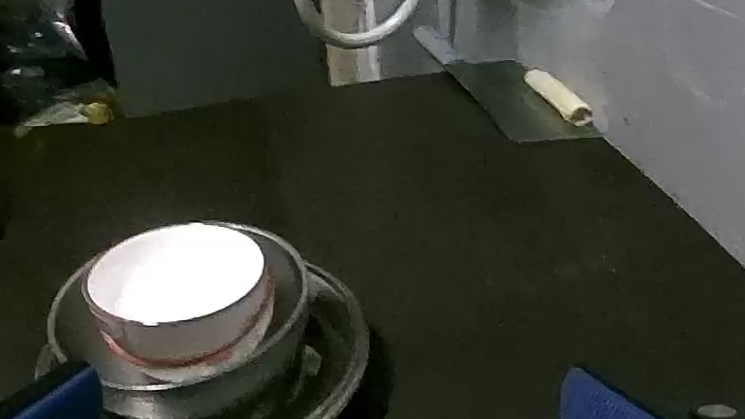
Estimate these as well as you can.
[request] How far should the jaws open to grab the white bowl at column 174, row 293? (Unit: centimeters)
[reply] Around 8.0 centimeters across.
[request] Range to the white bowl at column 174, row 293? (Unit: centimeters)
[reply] Maybe 31.4 centimeters.
